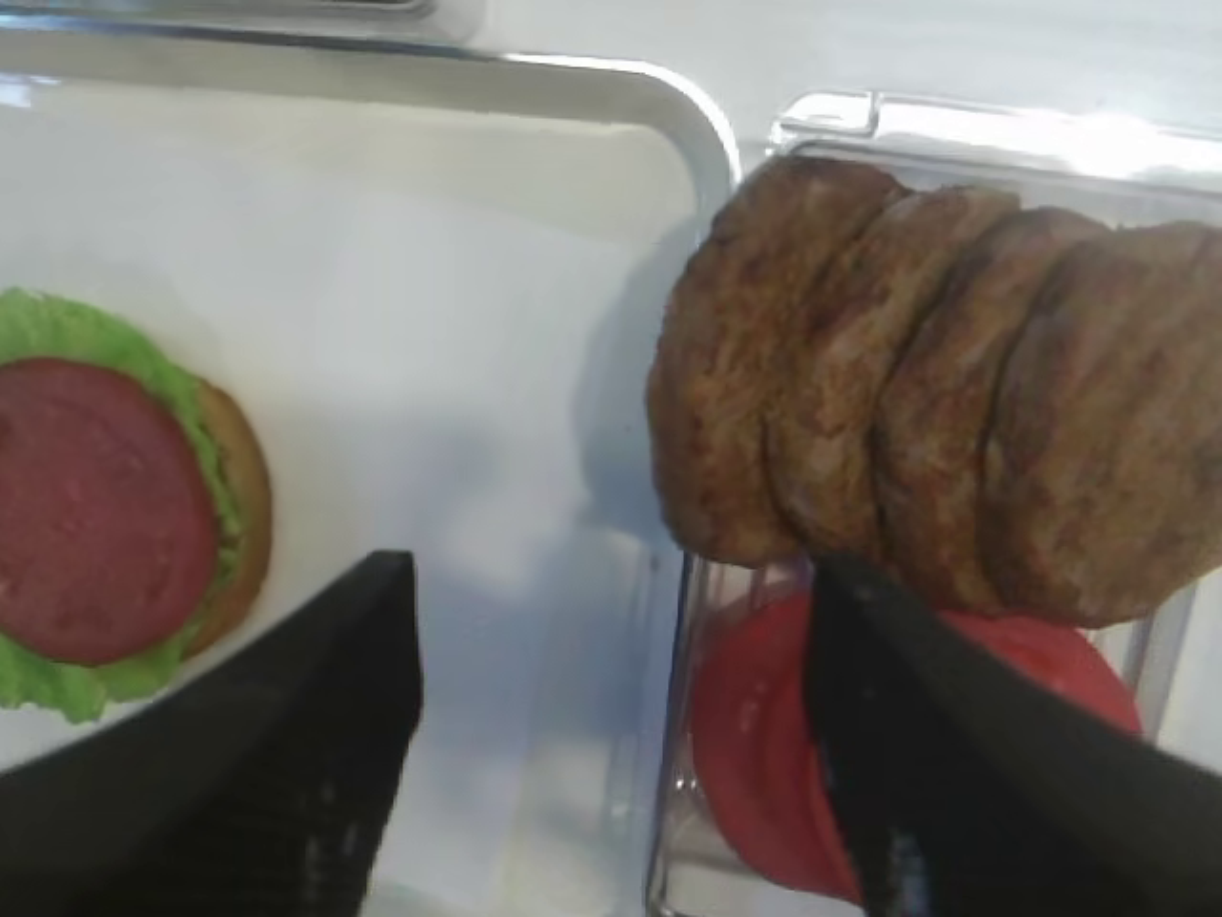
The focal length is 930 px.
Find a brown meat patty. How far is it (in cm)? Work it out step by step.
Location: (881, 287)
Edge pixels: (804, 533), (935, 191)
Span in pixels = √((935 - 804)² + (533 - 191)²) = 366 px
Physical span ≈ 7.7 cm
Depth = focal length × physical span / span in pixels = 930 × 7.7 / 366 = 19.6 cm
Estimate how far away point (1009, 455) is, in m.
0.185
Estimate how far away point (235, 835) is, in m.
0.069
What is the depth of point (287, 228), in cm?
26.3
